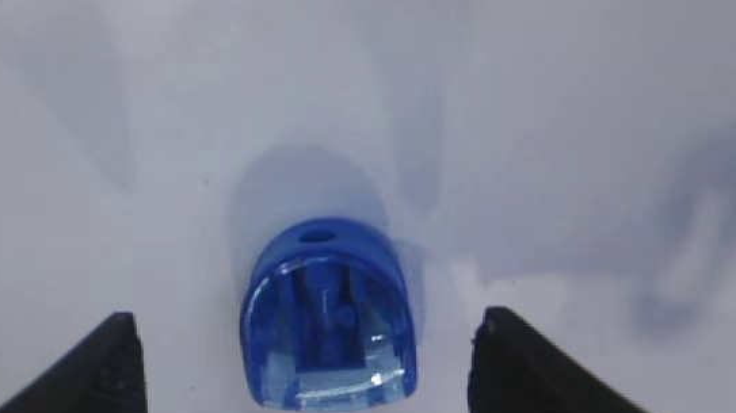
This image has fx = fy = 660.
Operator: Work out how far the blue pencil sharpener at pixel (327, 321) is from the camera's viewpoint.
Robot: Roughly 5.4in
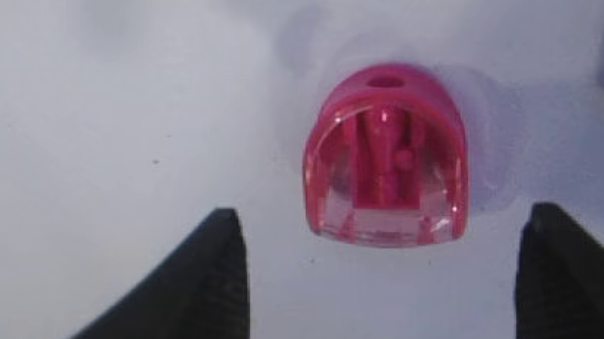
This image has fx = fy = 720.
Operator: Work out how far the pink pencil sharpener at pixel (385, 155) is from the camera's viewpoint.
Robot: Roughly 6.1in
